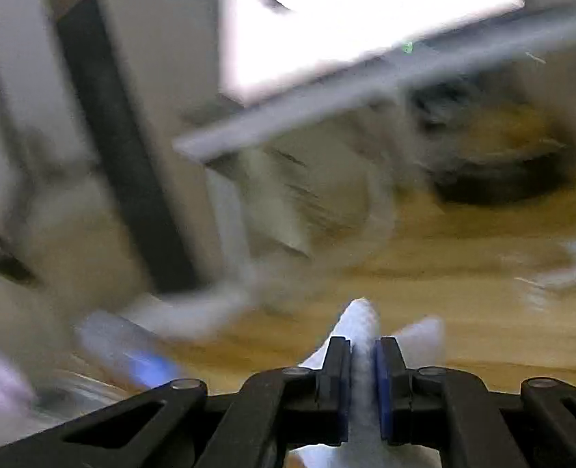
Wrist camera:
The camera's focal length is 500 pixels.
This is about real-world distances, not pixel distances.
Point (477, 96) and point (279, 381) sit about 57.3 cm from each other.
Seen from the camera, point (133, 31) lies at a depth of 56.8 cm.
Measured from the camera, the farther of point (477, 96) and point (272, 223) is point (272, 223).
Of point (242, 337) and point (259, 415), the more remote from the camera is point (242, 337).
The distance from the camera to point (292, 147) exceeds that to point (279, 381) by 63.2 cm.
